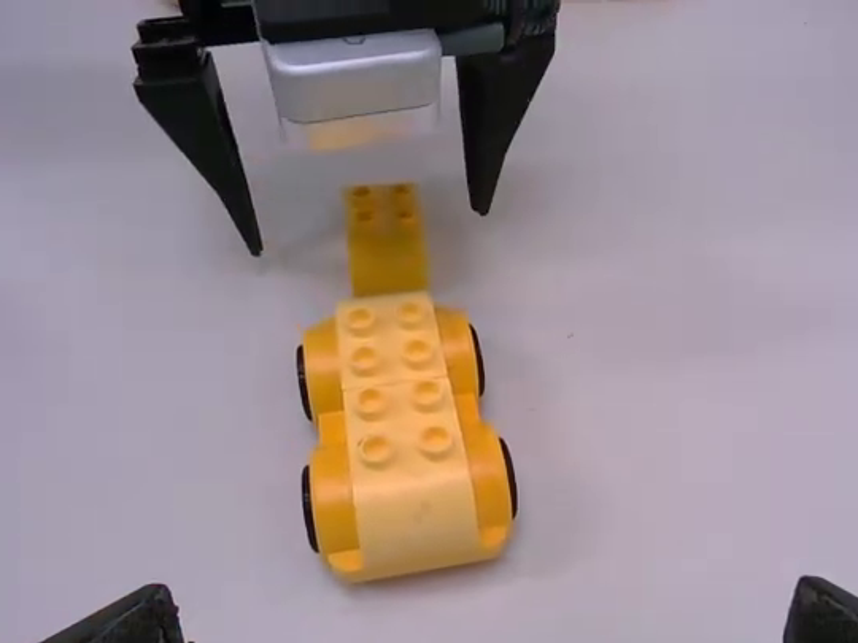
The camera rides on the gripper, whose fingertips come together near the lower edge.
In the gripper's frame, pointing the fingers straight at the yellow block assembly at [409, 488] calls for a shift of 1 in left and 1 in down.
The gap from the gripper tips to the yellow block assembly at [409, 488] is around 3 in.
